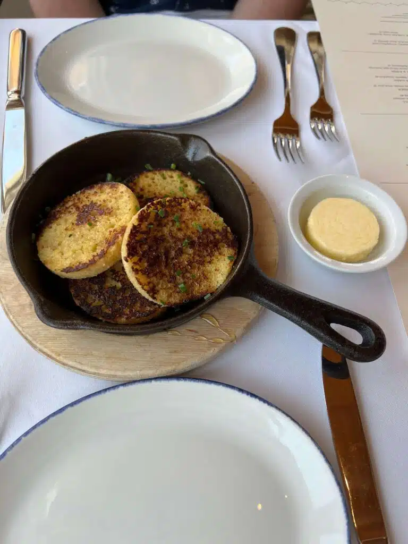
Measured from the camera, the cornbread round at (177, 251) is 36 cm away.
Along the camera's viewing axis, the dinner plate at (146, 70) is 49 cm out.
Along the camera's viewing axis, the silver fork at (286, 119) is 47 cm out.
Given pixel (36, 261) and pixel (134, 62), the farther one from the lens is pixel (134, 62).
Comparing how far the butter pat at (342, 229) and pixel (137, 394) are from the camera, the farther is the butter pat at (342, 229).
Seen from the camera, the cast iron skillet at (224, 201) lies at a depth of 39 cm.
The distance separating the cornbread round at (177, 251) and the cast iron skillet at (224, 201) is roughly 6 cm.
